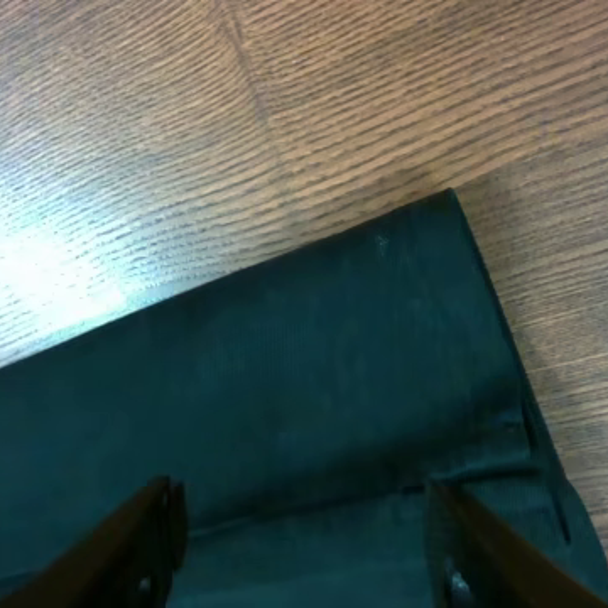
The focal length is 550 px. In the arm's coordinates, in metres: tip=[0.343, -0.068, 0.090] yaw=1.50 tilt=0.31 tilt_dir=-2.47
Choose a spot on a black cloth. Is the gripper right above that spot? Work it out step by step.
Black cloth: at (314, 385)
Spot straight below the gripper: (363, 354)
Gap right in the image ≈ -0.016 m
Gap up in the image ≈ -0.012 m
Image right, in the arm's axes = (cos(yaw), sin(yaw)) = (cos(1.50), sin(1.50)) = (0.071, 0.997)
Image up, in the arm's axes = (-sin(yaw), cos(yaw)) = (-0.997, 0.071)
Move = gap right * image right + gap up * image up = -0.016 * (0.071, 0.997) + (-0.012) * (-0.997, 0.071) = (0.011, -0.017) m
New position = tip + move = (0.343, -0.068) + (0.011, -0.017) = (0.354, -0.085) m
Length of the move = sqrt(0.011^2 + (-0.017)^2) = 0.02025 m
Lined up (within 0.02 m)? 0.02025 >= 0.02, so no
